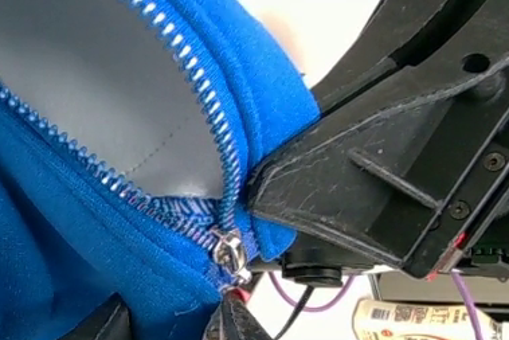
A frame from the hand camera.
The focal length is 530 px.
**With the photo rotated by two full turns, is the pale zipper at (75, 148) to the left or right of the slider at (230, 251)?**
Left

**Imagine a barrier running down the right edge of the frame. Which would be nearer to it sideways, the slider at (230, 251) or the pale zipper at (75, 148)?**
The slider

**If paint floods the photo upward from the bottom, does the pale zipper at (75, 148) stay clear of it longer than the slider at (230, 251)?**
Yes

